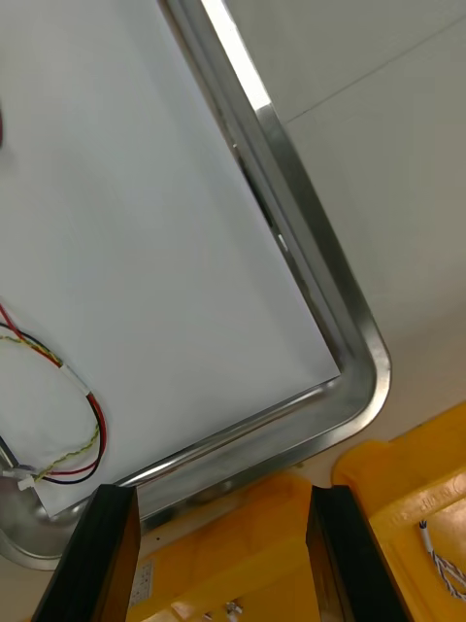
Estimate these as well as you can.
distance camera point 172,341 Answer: Approximately 235 millimeters.
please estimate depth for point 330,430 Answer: Approximately 215 millimeters.
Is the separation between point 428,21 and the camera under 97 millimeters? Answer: Nope.
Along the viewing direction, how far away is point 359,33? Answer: Approximately 210 millimeters.
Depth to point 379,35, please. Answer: Approximately 211 millimeters.
